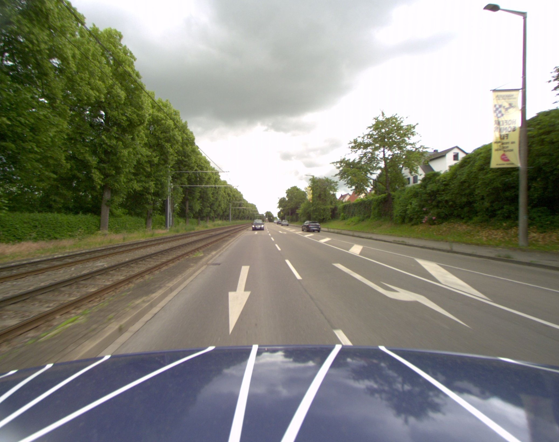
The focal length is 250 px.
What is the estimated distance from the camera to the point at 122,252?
467 inches

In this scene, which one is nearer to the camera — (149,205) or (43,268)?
(43,268)

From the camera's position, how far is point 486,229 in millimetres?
16164

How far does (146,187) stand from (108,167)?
615 centimetres

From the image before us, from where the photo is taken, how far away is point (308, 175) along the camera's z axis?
5435 cm

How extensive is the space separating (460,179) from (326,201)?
1283 inches

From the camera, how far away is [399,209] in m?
24.7

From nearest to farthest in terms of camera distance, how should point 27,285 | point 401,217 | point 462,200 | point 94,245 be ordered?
point 27,285 → point 94,245 → point 462,200 → point 401,217

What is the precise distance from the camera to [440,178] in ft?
63.2

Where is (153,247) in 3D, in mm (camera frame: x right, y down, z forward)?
(-8390, 1739, 15464)

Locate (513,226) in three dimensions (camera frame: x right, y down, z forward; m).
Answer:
(12.49, 0.29, 14.66)

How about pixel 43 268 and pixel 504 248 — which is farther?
pixel 504 248

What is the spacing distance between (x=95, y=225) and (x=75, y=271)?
10949 mm

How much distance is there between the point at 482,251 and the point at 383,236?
371 inches

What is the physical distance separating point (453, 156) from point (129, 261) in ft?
156

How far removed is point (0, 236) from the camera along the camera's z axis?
1017 centimetres

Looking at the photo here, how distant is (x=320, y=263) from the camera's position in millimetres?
9298

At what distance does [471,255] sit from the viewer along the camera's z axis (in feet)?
39.0

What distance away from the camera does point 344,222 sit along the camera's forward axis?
42.0 metres

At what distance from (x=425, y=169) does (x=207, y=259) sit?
146 ft

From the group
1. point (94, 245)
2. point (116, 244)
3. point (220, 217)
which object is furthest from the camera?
point (220, 217)

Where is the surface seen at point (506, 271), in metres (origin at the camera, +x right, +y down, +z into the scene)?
(7.35, 1.66, 8.87)

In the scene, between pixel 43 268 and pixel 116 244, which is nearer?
pixel 43 268
